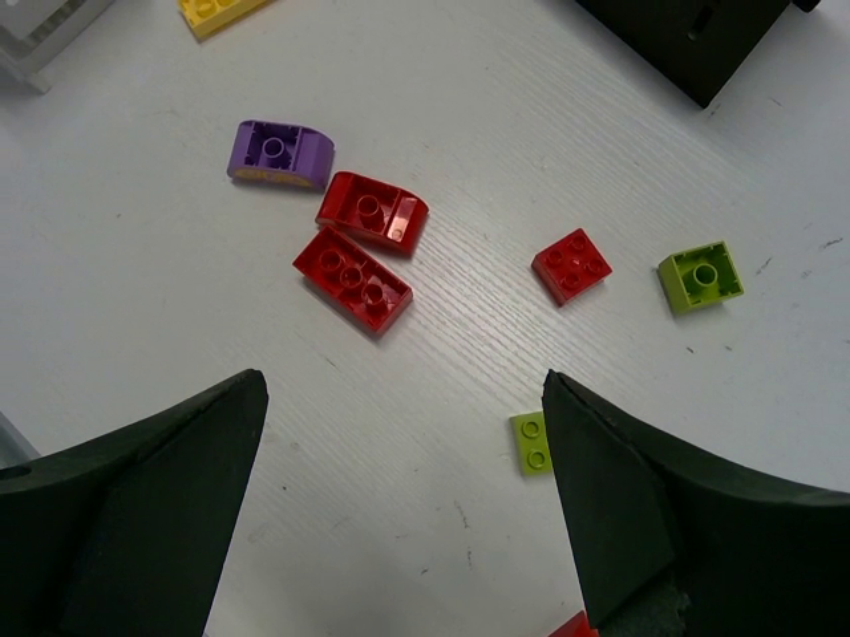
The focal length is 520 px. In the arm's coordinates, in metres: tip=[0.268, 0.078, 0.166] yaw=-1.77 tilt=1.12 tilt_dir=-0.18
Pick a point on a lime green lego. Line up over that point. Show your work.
Lime green lego: pixel (697, 278)
Spot straight below the gripper: (424, 416)
Error right in the image ≈ 0.157 m
Error up in the image ≈ 0.080 m
Image right, in the arm's axes = (cos(yaw), sin(yaw)) = (cos(-1.77), sin(-1.77)) = (-0.198, -0.980)
Image up, in the arm's axes = (-sin(yaw), cos(yaw)) = (0.980, -0.198)
Move = error right · image right + error up · image up = 0.157 · (-0.198, -0.980) + 0.080 · (0.980, -0.198) = (0.047, -0.170) m
Goal = tip + move = (0.268, 0.078) + (0.047, -0.170) = (0.315, -0.092) m
Distance to move = √(0.047² + (-0.170)²) = 0.176 m
Lined up already (within 0.02 m)? 0.176 ≥ 0.02, so no
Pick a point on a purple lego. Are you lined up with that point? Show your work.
Purple lego: pixel (279, 153)
Spot straight below the gripper: (424, 416)
Error right in the image ≈ -0.093 m
Error up in the image ≈ 0.162 m
Image right, in the arm's axes = (cos(yaw), sin(yaw)) = (cos(-1.77), sin(-1.77)) = (-0.198, -0.980)
Image up, in the arm's axes = (-sin(yaw), cos(yaw)) = (0.980, -0.198)
Move = error right · image right + error up · image up = -0.093 · (-0.198, -0.980) + 0.162 · (0.980, -0.198) = (0.177, 0.059) m
Goal = tip + move = (0.268, 0.078) + (0.177, 0.059) = (0.445, 0.137) m
Distance to move = √(0.177² + 0.059²) = 0.187 m
Lined up (within 0.02 m)? 0.187 ≥ 0.02, so no
